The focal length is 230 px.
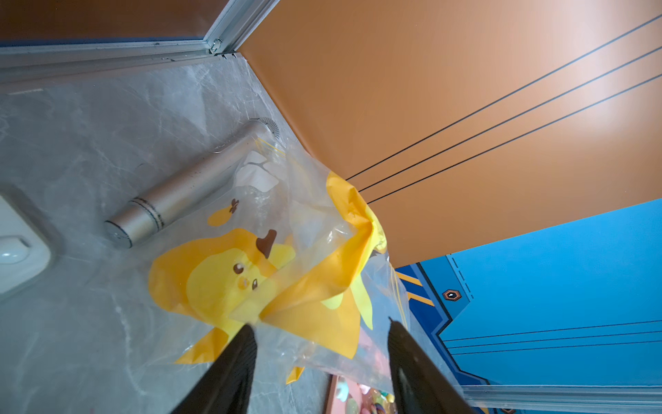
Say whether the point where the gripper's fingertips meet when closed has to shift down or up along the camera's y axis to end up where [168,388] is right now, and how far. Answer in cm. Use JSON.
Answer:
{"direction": "down", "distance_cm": 8.1}

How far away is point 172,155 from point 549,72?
520 millimetres

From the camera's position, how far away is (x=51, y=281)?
0.147 meters

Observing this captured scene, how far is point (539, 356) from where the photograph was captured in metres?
0.653

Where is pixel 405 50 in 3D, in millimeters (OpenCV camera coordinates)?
(132, -231, 375)

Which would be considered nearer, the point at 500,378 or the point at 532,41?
the point at 532,41

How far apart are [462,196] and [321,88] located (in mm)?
348

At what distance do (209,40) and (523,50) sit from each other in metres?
0.498

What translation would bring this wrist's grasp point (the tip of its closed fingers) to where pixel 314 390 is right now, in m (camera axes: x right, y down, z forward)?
(-0.011, 0.165, 0.190)

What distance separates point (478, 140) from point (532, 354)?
642 mm

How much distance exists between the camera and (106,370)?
0.153m

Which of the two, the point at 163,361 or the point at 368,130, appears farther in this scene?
the point at 368,130

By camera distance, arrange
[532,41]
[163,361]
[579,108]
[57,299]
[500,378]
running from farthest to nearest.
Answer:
[500,378] → [579,108] → [532,41] → [163,361] → [57,299]

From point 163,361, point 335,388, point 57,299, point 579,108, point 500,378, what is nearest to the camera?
point 57,299

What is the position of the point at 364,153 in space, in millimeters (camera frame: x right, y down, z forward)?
(85, -98, 482)

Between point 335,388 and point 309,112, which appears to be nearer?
point 335,388

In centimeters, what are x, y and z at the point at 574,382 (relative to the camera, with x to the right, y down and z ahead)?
(71.8, 47.9, 66.5)

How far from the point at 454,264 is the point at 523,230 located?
0.508 feet

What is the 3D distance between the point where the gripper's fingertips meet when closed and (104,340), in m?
0.165

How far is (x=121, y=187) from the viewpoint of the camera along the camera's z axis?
19.5cm

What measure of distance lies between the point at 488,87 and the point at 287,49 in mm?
343

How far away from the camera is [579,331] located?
57.3 centimetres

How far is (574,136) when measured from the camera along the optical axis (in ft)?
1.231

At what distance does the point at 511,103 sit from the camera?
37.4cm

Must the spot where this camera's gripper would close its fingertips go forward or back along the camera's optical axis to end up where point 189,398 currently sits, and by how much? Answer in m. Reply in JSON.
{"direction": "back", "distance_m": 0.035}

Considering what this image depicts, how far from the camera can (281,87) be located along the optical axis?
454 millimetres

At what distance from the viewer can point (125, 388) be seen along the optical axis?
0.157 meters
